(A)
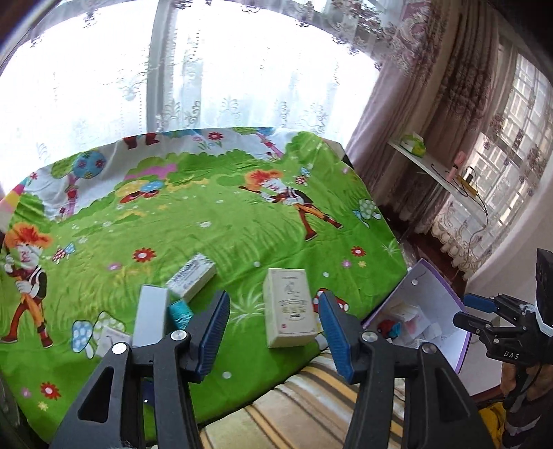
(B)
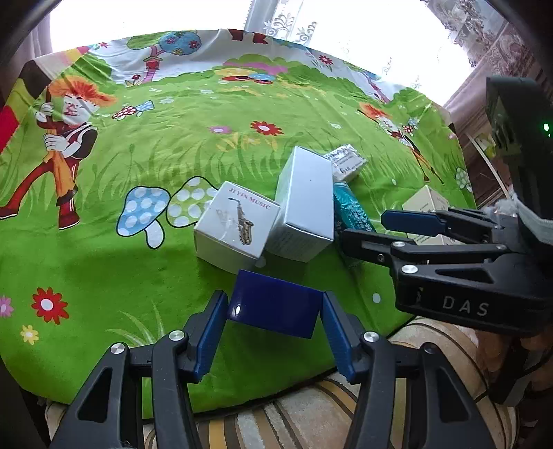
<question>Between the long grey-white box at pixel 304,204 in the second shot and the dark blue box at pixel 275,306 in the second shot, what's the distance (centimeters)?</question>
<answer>From the long grey-white box at pixel 304,204 in the second shot to the dark blue box at pixel 275,306 in the second shot it is 7.0 cm.</answer>
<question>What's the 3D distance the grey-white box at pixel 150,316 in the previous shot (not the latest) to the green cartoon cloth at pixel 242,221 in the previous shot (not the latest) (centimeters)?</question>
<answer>The straight-line distance between the grey-white box at pixel 150,316 in the previous shot (not the latest) and the green cartoon cloth at pixel 242,221 in the previous shot (not the latest) is 24.8 cm.</answer>
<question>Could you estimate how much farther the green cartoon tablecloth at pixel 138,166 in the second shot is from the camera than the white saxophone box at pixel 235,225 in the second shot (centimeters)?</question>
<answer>Measured from the camera, the green cartoon tablecloth at pixel 138,166 in the second shot sits behind the white saxophone box at pixel 235,225 in the second shot by 4.9 cm.</answer>
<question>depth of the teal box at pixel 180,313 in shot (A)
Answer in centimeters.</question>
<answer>The teal box at pixel 180,313 in shot (A) lies at roughly 23.0 cm from the camera.</answer>
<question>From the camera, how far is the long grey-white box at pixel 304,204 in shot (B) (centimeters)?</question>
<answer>The distance between the lens and the long grey-white box at pixel 304,204 in shot (B) is 14.0 cm.</answer>
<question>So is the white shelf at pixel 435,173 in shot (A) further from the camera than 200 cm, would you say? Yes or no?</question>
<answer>no</answer>
